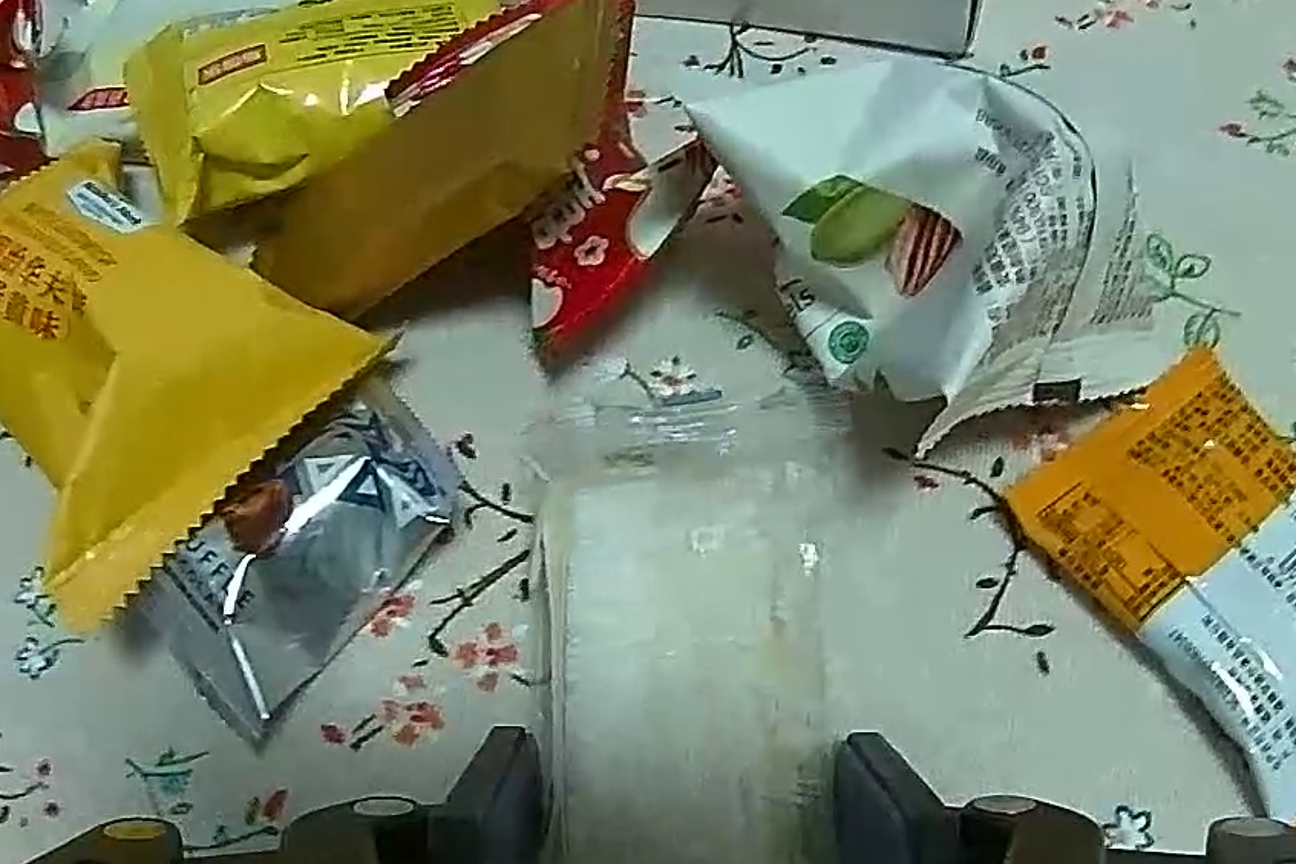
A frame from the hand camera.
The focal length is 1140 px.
(1) For a 1 centimetre opening, is the silvery wrapper located at [337, 512] narrow enough? (Y/N)
Solution: N
(2) From the silvery wrapper located at [337, 512], how far is the orange packet located at [1180, 512], in cm? Answer in a sentence.
Solution: The silvery wrapper located at [337, 512] and the orange packet located at [1180, 512] sit about 13.4 centimetres from each other.
(3) How far away does the silvery wrapper located at [337, 512] sit from the point where this was shot, in cm? Answer in a sentence.
Solution: The silvery wrapper located at [337, 512] has a depth from the camera of 17.3 centimetres.
